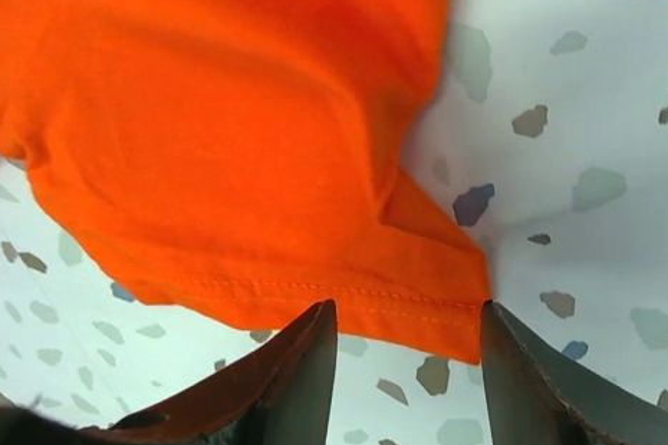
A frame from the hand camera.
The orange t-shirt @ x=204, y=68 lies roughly 9 centimetres from the fingertips.
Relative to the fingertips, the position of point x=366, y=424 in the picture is lower.
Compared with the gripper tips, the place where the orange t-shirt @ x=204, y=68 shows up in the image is higher.
